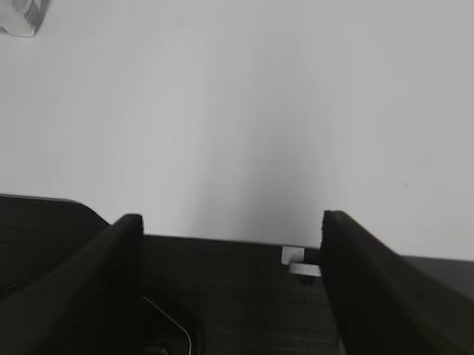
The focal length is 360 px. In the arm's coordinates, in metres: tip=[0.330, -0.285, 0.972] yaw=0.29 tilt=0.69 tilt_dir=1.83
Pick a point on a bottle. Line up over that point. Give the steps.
Bottle: at (22, 16)
Spot straight below the gripper: (222, 259)
Gap right in the image ~ -0.182 m
Gap up in the image ~ 0.211 m
Image right, in the arm's axes = (cos(yaw), sin(yaw)) = (cos(0.29), sin(0.29)) = (0.958, 0.286)
Image up, in the arm's axes = (-sin(yaw), cos(yaw)) = (-0.286, 0.958)
Move = gap right * image right + gap up * image up = -0.182 * (0.958, 0.286) + 0.211 * (-0.286, 0.958) = (-0.235, 0.150) m
New position = tip + move = (0.330, -0.285) + (-0.235, 0.150) = (0.095, -0.135) m
Distance to move = sqrt((-0.235)**2 + 0.150**2) = 0.279 m
Lined up before moving (within 0.02 m)? 0.279 >= 0.02, so no
